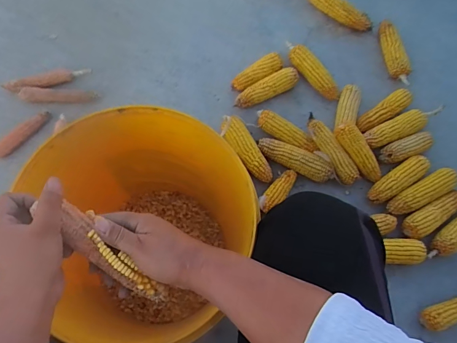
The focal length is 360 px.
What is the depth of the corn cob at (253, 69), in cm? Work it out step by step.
Opposite edges: (231, 85), (281, 57)
Real size ≈ 14.4 cm
Size in pixels = √((281 − 231)² + (85 − 57)²) = 57 px
Depth = focal length × real size / size in pixels = 360 × 14.4 / 57 = 90.9 cm
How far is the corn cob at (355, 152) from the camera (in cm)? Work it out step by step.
Opposite edges: (340, 124), (379, 179)
Real size ≈ 15.2 cm
Size in pixels = √((379 − 340)² + (179 − 124)²) = 67 px
Depth = focal length × real size / size in pixels = 360 × 15.2 / 67 = 81.7 cm
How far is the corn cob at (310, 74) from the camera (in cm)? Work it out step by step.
Opposite edges: (287, 42), (338, 98)
Real size ≈ 19.4 cm
Size in pixels = √((338 − 287)² + (98 − 42)²) = 76 px
Depth = focal length × real size / size in pixels = 360 × 19.4 / 76 = 91.9 cm
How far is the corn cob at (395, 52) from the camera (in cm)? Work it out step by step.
Opposite edges: (384, 20), (407, 85)
Real size ≈ 18.6 cm
Size in pixels = √((407 − 384)² + (85 − 20)²) = 69 px
Depth = focal length × real size / size in pixels = 360 × 18.6 / 69 = 97.0 cm
